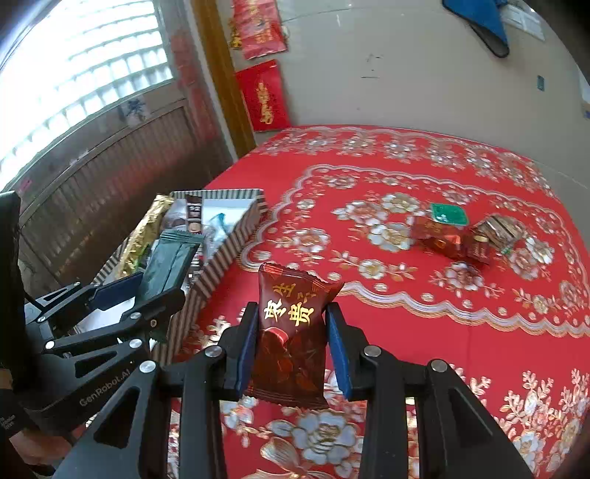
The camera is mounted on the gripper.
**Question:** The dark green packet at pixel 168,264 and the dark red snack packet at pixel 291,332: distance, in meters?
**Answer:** Roughly 0.123m.

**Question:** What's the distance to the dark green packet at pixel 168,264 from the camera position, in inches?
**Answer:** I'd say 6.5in.

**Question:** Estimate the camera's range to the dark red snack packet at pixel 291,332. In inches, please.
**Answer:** Close to 3.9in.

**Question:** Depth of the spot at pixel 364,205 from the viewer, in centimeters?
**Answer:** I'd say 31.8cm.

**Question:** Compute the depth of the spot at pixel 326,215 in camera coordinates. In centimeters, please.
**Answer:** Somewhere near 31.9cm.

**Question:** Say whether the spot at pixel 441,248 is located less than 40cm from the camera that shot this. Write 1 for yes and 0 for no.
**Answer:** 1

